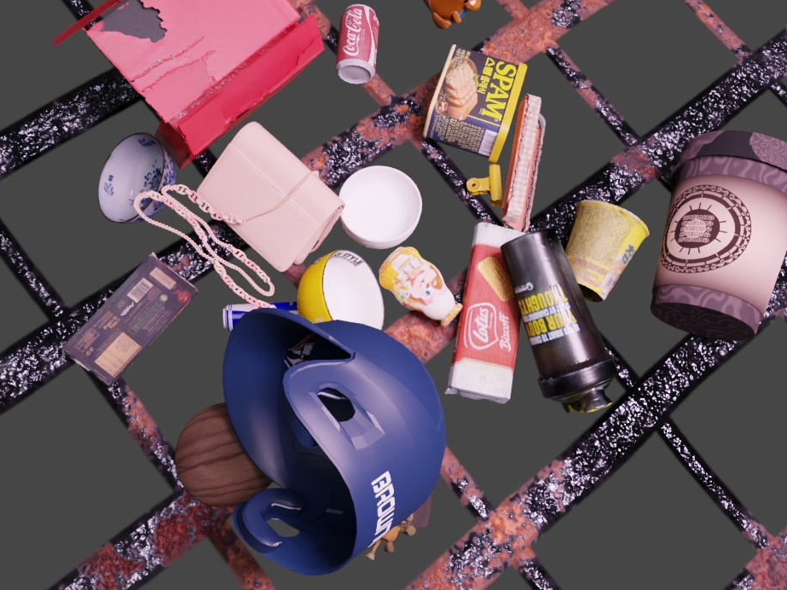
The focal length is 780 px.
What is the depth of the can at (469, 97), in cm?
104.3
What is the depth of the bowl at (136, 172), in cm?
95.4
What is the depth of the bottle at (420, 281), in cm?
96.8
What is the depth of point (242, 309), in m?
0.928
